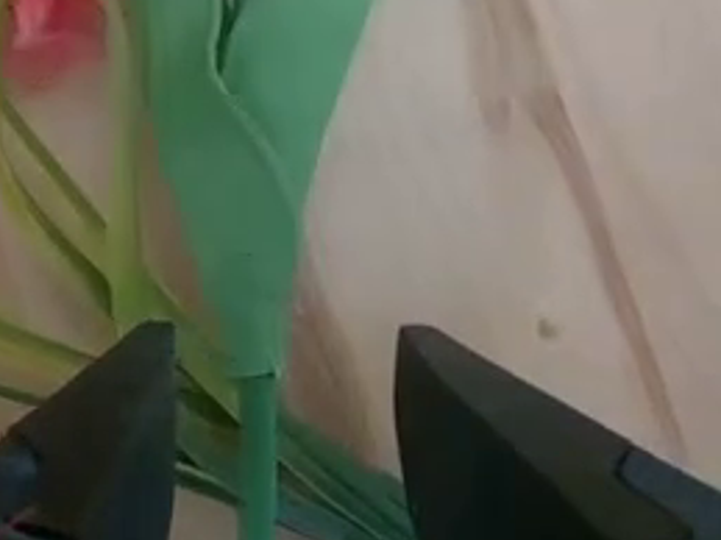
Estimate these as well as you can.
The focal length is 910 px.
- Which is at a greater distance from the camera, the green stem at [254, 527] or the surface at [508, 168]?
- The surface at [508, 168]
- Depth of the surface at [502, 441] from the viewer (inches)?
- ~3.1 inches
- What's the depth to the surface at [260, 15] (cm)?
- ~11.9 centimeters
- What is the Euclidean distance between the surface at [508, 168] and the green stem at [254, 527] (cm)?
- ~6.9 centimeters
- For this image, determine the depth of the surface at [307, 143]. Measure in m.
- ~0.122 meters
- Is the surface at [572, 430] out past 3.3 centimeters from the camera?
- Yes
